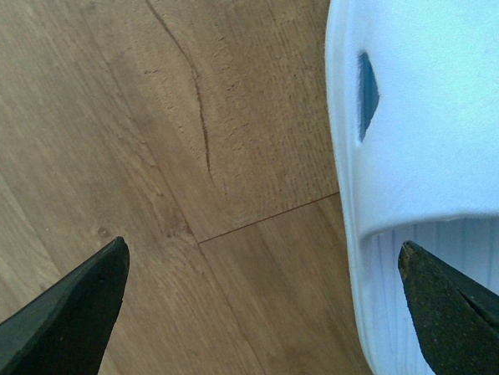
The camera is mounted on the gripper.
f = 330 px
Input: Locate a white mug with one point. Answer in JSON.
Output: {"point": null}
